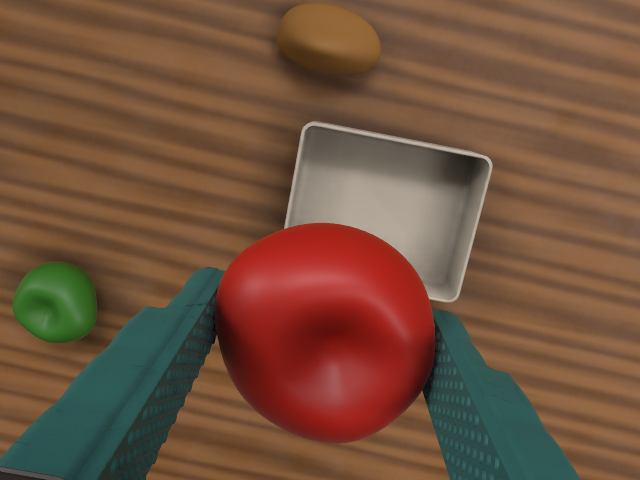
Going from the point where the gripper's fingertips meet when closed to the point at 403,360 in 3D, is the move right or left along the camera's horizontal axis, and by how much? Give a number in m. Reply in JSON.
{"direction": "right", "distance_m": 0.024}

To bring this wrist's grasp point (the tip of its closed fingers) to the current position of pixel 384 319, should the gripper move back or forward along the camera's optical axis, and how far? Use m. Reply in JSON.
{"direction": "back", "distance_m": 0.037}

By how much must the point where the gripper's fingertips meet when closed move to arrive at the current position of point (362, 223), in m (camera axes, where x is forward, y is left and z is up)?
(0.321, -0.038, 0.044)

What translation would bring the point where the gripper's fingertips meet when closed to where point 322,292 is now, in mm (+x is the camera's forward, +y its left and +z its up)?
(-42, 0, 14)

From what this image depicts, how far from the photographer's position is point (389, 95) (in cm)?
50.3

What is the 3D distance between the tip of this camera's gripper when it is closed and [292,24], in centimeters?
32.6

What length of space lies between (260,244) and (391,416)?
67 millimetres

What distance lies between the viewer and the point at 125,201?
0.531 meters

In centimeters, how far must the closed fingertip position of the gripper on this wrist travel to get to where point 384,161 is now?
32.8

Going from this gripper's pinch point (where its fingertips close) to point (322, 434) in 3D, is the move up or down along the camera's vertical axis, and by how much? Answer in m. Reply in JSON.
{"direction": "down", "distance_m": 0.033}

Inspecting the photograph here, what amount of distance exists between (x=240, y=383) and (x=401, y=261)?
64 mm

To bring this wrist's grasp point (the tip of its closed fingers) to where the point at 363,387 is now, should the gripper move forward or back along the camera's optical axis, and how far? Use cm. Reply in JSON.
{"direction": "back", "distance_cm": 3.1}

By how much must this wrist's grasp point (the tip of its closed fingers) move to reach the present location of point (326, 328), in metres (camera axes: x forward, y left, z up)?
(-0.033, -0.001, 0.002)

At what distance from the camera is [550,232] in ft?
1.730

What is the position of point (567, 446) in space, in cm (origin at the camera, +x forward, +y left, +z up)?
(57.8, -25.2, -21.1)

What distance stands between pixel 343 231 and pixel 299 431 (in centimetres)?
6.6

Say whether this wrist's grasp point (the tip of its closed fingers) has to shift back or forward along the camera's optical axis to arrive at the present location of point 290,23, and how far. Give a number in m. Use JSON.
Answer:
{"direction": "forward", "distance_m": 0.255}

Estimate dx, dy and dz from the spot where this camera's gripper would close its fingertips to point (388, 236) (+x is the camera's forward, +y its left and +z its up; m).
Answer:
(0.323, -0.063, 0.032)

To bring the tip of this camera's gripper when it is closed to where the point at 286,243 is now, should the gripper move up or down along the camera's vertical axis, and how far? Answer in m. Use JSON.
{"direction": "up", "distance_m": 0.028}

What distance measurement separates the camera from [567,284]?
539mm
